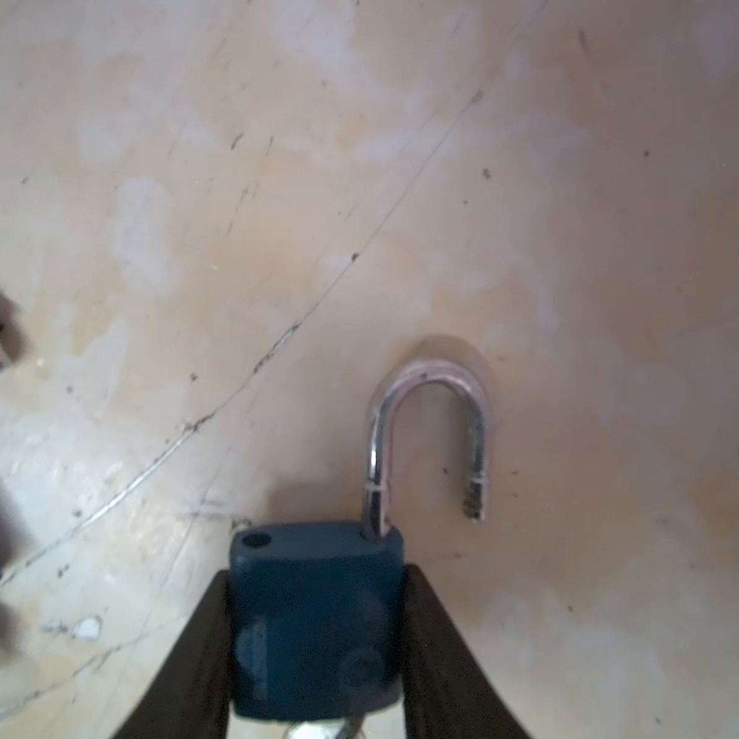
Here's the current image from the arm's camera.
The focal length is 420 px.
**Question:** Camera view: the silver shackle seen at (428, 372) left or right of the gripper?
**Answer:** right

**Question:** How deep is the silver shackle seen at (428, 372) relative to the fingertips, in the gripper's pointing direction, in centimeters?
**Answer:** roughly 2.2 cm

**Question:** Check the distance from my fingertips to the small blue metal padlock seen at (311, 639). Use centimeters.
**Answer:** roughly 1.2 cm

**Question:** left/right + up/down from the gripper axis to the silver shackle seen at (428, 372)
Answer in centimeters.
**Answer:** 2.9 cm to the right, 4.2 cm up

